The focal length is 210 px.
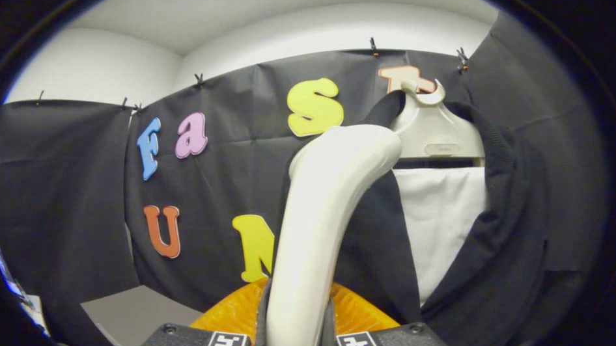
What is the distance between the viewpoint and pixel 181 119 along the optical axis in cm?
83.7

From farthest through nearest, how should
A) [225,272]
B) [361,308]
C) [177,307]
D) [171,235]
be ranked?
[171,235] → [225,272] → [177,307] → [361,308]

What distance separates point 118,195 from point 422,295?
1.397m

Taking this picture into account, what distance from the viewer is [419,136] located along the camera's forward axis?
0.223m

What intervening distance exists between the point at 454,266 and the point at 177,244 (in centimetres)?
102.9

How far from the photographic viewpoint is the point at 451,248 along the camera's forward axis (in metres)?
0.168

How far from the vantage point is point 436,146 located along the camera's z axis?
0.696ft

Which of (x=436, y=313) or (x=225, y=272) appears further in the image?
(x=225, y=272)

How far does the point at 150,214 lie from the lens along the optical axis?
860 mm

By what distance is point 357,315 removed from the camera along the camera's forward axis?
77 millimetres

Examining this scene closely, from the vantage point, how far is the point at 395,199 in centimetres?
19.6

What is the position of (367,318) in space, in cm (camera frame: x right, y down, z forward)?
(3.0, 7.7, 7.2)

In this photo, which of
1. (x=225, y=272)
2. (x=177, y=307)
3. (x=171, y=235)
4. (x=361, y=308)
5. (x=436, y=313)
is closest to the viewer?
(x=361, y=308)

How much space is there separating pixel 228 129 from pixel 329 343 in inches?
31.91

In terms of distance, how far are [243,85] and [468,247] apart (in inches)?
35.00

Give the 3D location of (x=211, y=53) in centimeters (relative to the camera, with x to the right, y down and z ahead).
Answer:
(-52.4, -81.5, 90.7)

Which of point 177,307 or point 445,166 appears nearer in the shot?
point 445,166

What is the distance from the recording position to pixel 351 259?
7.69 inches

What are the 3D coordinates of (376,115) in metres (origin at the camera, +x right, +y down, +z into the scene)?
(0.083, -0.082, 0.238)

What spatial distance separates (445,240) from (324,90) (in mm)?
647

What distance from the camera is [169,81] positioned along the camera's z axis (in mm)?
1116

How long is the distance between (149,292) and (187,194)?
0.502 m

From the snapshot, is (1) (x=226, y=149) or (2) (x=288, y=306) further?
(1) (x=226, y=149)
